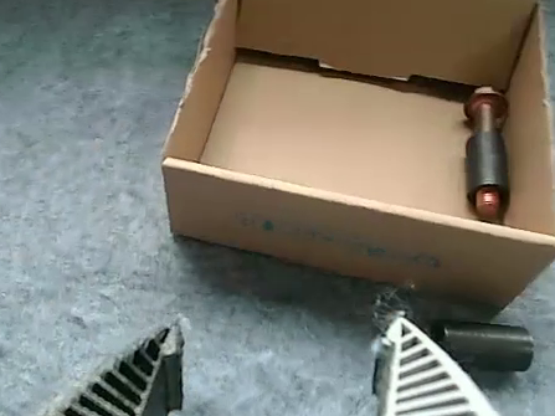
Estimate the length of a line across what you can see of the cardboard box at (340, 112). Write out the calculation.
Real span ≈ 15.4 cm
Edges: (187, 83), (554, 154)
Apparent span = √((554 − 187)² + (154 − 83)²) = 374 px
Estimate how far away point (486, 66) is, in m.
0.297
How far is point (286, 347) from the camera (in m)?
0.235
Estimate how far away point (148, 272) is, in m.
0.257
